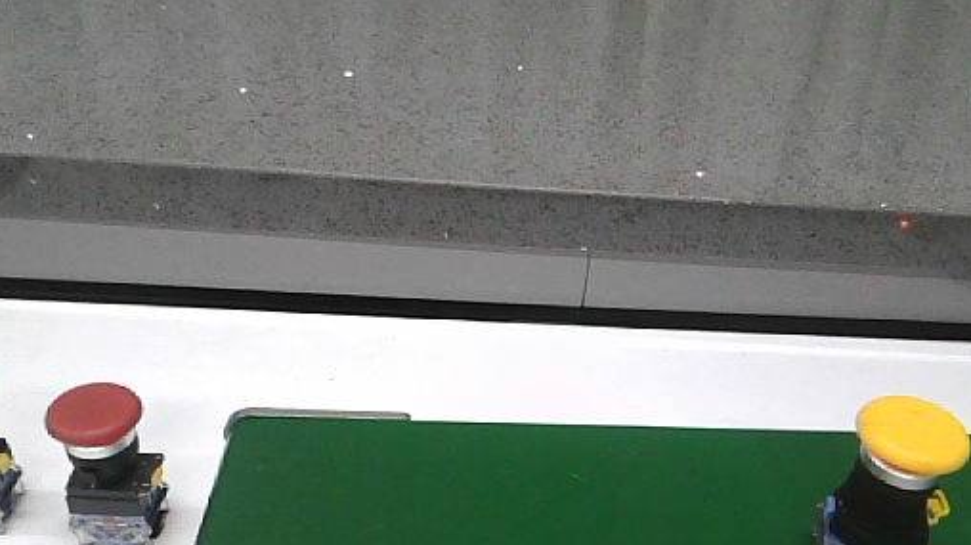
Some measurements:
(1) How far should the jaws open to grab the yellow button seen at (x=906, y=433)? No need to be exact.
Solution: About 37 mm.
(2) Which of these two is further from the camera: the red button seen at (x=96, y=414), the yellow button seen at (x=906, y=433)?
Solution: The red button.
